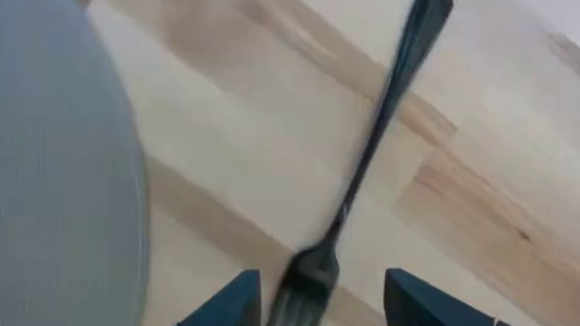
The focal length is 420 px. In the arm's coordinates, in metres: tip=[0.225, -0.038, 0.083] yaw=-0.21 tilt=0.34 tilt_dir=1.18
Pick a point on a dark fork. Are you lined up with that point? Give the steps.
Dark fork: at (310, 276)
Spot straight below the gripper: (298, 250)
Offset right in the picture ≈ 0.007 m
Offset up in the picture ≈ -0.014 m
Picture right, in the arm's axes = (cos(yaw), sin(yaw)) = (cos(-0.21), sin(-0.21)) = (0.978, -0.208)
Picture up, in the arm's axes = (-sin(yaw), cos(yaw)) = (0.208, 0.978)
Move = offset right * picture right + offset up * picture up = 0.007 * (0.978, -0.208) + (-0.014) * (0.208, 0.978) = (0.004, -0.015) m
Target = tip + move = (0.225, -0.038) + (0.004, -0.015) = (0.229, -0.053) m
Length of the move = sqrt(0.004^2 + (-0.015)^2) = 0.016 m
Lined up (within 0.02 m)? 0.016 < 0.02, so yes
